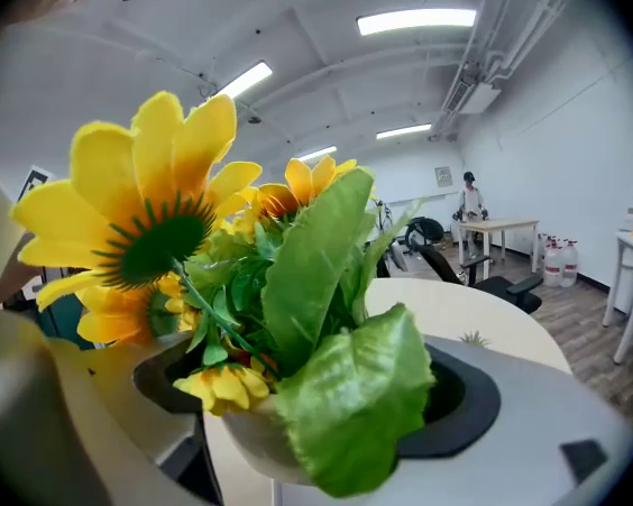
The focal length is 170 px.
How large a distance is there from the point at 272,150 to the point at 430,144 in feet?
15.43

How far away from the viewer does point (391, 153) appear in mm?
4495

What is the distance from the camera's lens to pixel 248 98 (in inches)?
90.09

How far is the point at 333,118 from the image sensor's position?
3343mm

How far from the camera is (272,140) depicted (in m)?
3.85

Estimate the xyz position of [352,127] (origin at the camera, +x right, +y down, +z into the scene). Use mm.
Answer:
(980, -3238, 3746)

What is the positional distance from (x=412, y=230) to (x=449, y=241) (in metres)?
4.77

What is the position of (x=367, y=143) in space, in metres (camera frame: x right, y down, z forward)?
(1.569, -3.290, 4.475)

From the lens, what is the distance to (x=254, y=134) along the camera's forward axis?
3.40m

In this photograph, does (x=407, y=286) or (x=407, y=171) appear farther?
(x=407, y=171)

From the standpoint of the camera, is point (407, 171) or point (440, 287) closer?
point (440, 287)

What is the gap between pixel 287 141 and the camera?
13.207ft

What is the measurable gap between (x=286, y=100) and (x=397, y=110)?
262.0 cm

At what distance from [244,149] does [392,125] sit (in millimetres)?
4021

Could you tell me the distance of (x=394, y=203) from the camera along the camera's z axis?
4.78 metres

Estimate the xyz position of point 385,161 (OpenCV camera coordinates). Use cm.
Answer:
(212.4, -277.8, 460.4)

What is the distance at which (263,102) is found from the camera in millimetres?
2441

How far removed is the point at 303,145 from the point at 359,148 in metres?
1.78

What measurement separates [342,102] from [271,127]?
1.69m

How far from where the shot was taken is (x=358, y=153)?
480.9cm
